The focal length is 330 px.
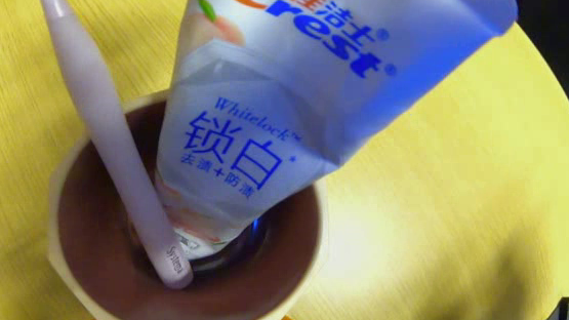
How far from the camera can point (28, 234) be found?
0.488 feet

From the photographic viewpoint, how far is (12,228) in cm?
14.6

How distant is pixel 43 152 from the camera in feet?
0.527

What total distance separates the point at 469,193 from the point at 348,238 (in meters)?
0.126

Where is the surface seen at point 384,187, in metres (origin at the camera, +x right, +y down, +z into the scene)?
(0.070, 0.021, 0.220)

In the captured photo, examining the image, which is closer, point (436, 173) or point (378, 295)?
point (378, 295)

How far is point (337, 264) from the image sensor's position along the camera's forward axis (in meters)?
0.201

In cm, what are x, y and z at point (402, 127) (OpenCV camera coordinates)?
(8.9, -2.5, 23.3)

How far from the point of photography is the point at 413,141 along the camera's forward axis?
0.234 metres

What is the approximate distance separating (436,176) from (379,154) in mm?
57

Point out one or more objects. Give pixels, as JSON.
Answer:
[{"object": "toothbrush", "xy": [84, 67]}, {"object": "cup", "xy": [187, 309]}, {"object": "toothpaste", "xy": [310, 67]}]

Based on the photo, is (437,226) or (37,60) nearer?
(37,60)

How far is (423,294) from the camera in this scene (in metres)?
0.218

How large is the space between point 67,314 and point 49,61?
19.4cm

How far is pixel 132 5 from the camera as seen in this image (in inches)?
7.66

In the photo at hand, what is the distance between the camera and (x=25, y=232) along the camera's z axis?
14.8cm

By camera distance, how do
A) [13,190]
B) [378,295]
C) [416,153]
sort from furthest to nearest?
[416,153] → [378,295] → [13,190]

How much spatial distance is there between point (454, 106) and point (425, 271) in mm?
153
